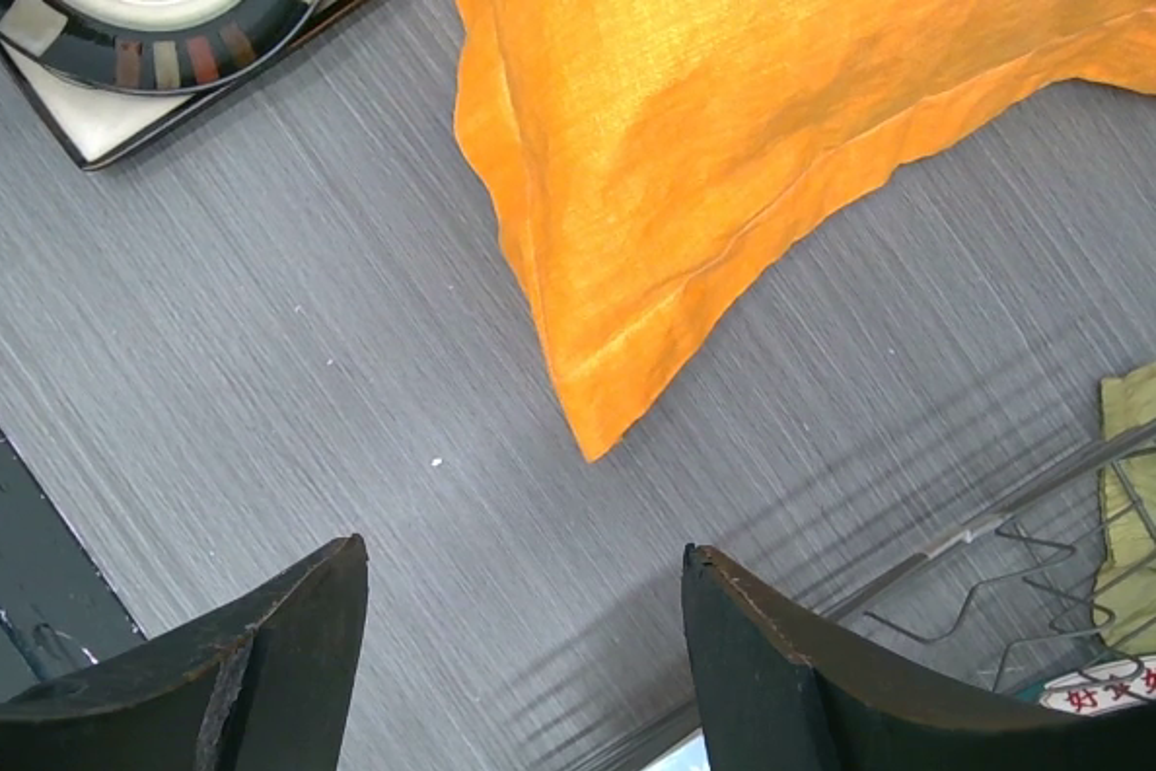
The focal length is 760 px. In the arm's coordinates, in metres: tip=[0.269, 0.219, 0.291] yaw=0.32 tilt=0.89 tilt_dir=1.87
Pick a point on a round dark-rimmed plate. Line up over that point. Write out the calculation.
Round dark-rimmed plate: pixel (133, 47)
Going straight down, the gripper lands at: (520, 509)
Gap right in the picture ≈ -0.200 m
Gap up in the picture ≈ 0.237 m
Picture right, in the arm's axes = (cos(yaw), sin(yaw)) = (cos(0.32), sin(0.32)) = (0.949, 0.315)
Picture up, in the arm's axes = (-sin(yaw), cos(yaw)) = (-0.315, 0.949)
Move = gap right · picture right + gap up · picture up = -0.200 · (0.949, 0.315) + 0.237 · (-0.315, 0.949) = (-0.264, 0.162) m
Target = tip + move = (0.269, 0.219) + (-0.264, 0.162) = (0.005, 0.381) m
Length of the move = √((-0.264)² + 0.162²) = 0.310 m
Lined up to begin with (within 0.02 m)? 0.310 ≥ 0.02, so no
